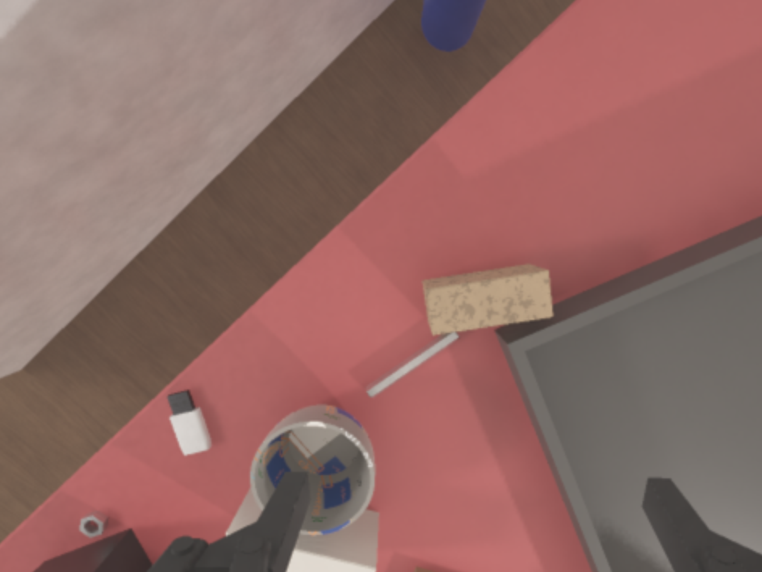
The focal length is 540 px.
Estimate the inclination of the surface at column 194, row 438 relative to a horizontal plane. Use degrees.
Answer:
2°.
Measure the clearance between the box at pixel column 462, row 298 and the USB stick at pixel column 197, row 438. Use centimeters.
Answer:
14.3 cm.
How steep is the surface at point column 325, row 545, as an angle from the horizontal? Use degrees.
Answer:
90°.
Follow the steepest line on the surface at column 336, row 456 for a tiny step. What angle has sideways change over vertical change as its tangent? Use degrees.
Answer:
90°.
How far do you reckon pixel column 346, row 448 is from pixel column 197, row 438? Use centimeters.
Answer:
8.6 cm.
